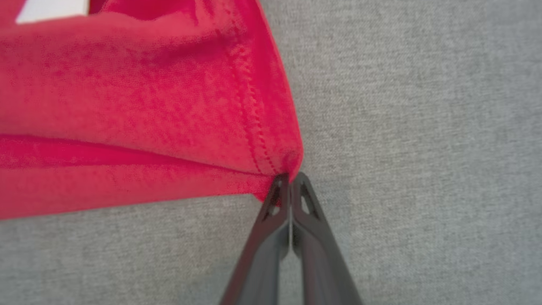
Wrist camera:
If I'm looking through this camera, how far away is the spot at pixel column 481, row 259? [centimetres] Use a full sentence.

The distance from the camera to the spot at pixel column 481, row 259 is 10.9 centimetres.

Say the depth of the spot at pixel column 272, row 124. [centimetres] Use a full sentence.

Looking through the camera, the spot at pixel column 272, row 124 is about 10.3 centimetres away.

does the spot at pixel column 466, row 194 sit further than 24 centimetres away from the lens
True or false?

False

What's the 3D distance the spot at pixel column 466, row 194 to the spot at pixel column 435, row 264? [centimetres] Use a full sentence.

The segment joining the spot at pixel column 466, row 194 and the spot at pixel column 435, row 264 has a length of 3.3 centimetres.

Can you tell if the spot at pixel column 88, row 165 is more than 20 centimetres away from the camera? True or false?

False

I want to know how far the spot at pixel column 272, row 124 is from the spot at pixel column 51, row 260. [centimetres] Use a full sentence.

In the real scene, the spot at pixel column 272, row 124 and the spot at pixel column 51, row 260 are separated by 10.3 centimetres, point to point.

